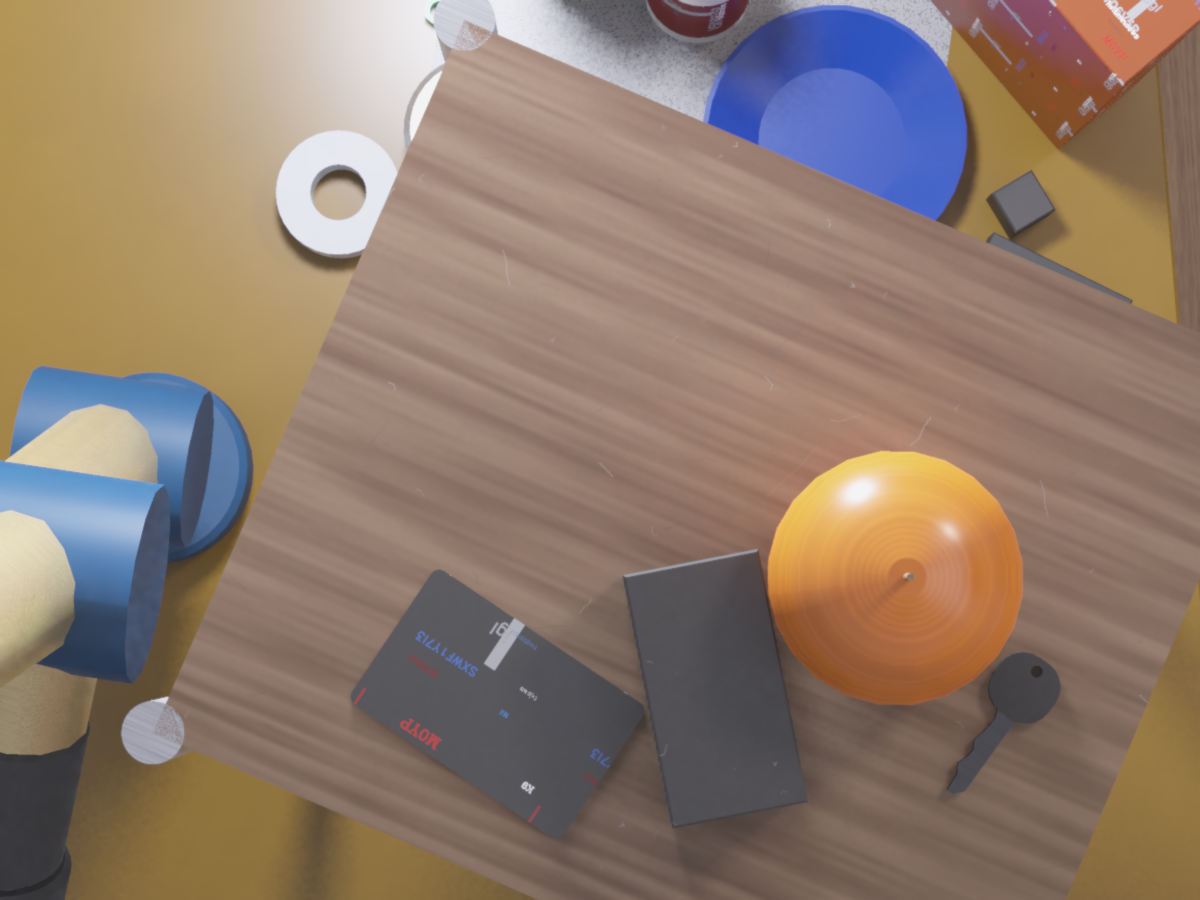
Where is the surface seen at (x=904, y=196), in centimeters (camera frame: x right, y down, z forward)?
(17.2, -14.4, 156.4)

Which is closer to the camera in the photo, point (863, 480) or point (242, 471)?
point (863, 480)

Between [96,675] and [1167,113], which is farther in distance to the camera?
[1167,113]

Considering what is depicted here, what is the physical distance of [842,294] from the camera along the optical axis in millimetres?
938

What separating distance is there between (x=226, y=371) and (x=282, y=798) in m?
0.244

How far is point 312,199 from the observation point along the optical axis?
1567 mm

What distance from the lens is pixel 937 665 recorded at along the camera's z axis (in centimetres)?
86.6

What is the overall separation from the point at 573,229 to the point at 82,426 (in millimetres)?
458

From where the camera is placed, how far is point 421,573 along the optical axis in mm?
933

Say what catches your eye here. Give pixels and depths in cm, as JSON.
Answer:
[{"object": "card", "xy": [497, 703], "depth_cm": 93.0}, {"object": "box", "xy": [715, 688], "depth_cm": 89.6}]

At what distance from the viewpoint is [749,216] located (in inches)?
36.99

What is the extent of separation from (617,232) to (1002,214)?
0.654m

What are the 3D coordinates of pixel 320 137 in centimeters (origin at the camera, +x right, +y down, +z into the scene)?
(-15.8, -17.6, 155.7)

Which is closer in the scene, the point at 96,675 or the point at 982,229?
the point at 96,675

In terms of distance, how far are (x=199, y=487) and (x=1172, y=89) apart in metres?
1.288

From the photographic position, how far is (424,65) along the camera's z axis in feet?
5.179

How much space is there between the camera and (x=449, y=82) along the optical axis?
37.09 inches

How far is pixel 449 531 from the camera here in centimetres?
93.4
